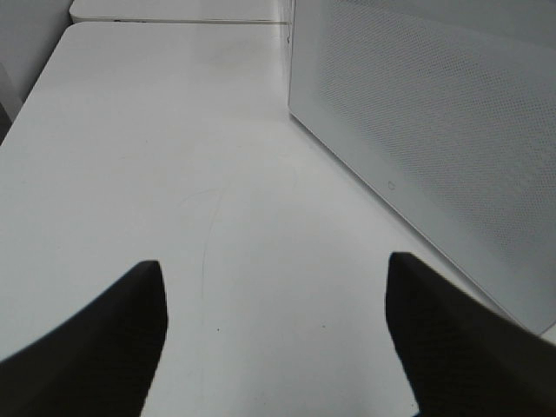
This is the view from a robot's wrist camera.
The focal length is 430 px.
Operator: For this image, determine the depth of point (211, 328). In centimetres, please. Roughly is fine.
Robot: Around 37 centimeters
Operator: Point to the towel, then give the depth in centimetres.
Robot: No towel visible
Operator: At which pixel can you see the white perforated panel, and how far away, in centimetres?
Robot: (434, 130), 35 centimeters
